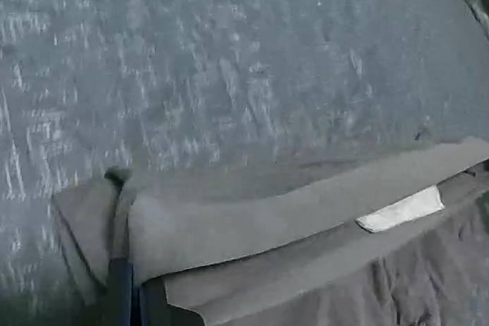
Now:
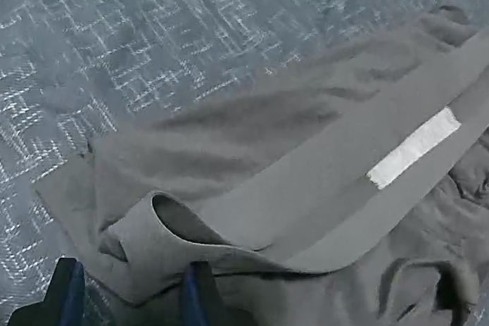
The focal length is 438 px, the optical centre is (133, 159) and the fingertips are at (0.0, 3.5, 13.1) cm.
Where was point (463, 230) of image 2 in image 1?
out of view
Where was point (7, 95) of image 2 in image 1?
[44, 114]
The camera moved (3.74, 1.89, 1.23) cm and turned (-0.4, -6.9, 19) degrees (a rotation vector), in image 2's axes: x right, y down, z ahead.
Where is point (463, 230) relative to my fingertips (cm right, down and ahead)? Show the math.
In image 1: out of view, so can't triangulate
Depth by eye ≈ 18.1 cm
Right of the camera ≈ 17.5 cm
Down from the camera ≈ 3.8 cm
From the fingertips = (right, down, depth) - fingertips = (17.5, 3.8, 18.1) - (0.0, 3.5, 13.1) = (17.5, 0.3, 5.0) cm
Would closing now pinch that exact spot? no
